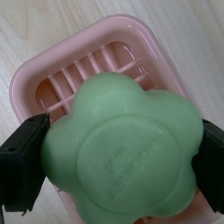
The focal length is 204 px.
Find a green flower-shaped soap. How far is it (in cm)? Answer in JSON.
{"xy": [121, 154], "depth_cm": 7.0}
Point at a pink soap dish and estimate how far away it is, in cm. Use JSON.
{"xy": [84, 45], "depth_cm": 10.8}
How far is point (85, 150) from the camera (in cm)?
7.1
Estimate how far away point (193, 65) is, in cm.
13.5
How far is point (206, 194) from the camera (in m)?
0.076
